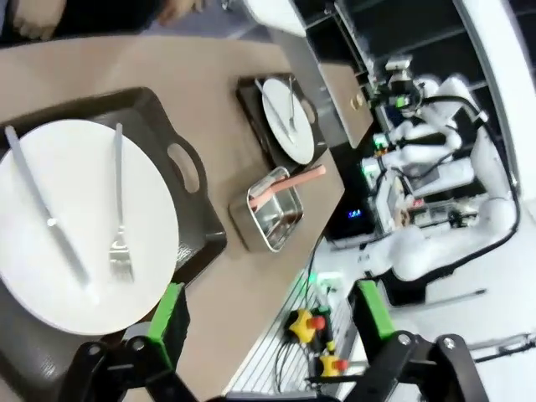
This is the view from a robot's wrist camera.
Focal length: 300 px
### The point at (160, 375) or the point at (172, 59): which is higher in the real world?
The point at (160, 375)

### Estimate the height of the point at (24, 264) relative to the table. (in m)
Around 0.016m

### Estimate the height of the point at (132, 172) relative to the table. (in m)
Around 0.021m

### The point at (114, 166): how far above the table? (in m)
Around 0.018m

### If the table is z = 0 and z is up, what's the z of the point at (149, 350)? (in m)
Around 0.261m

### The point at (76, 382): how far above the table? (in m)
Around 0.256m

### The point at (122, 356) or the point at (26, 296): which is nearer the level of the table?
The point at (26, 296)

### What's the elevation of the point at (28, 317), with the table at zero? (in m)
Around 0.000m

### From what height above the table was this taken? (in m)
Around 0.356m

